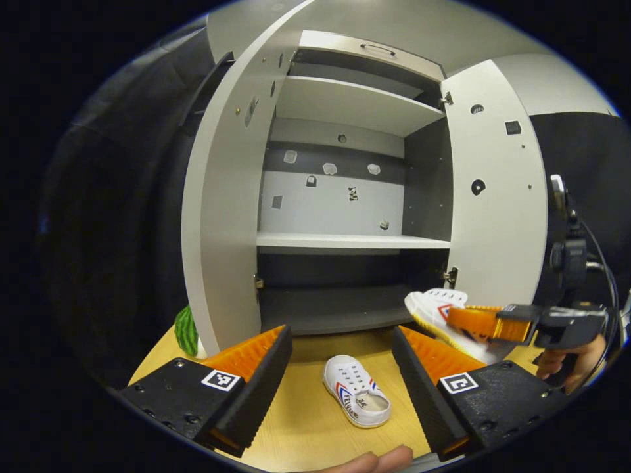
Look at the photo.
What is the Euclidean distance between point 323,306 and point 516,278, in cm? 42.4
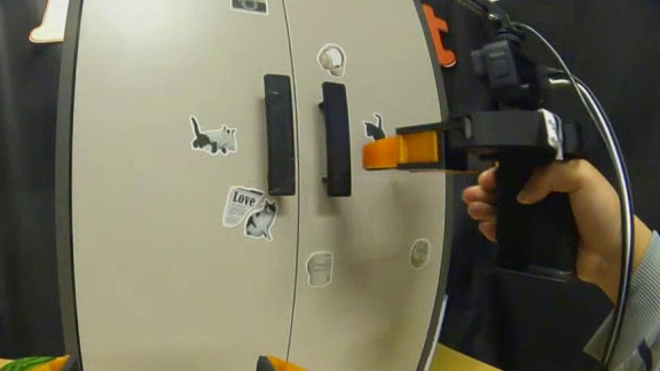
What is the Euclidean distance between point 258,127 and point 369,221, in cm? 18.0
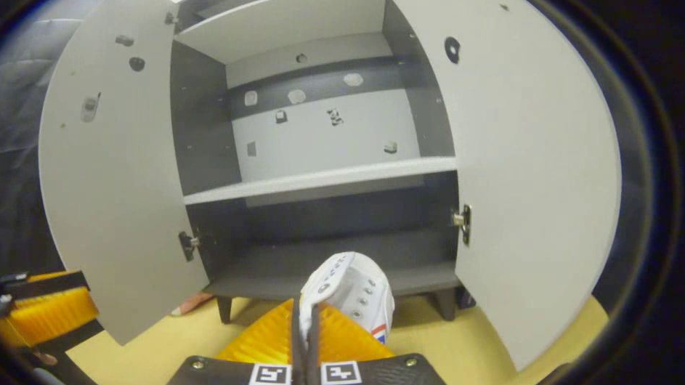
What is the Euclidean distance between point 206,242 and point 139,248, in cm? 16.9
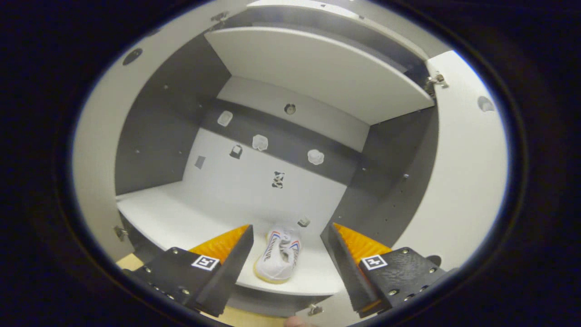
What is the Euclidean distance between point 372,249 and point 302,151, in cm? 34.3
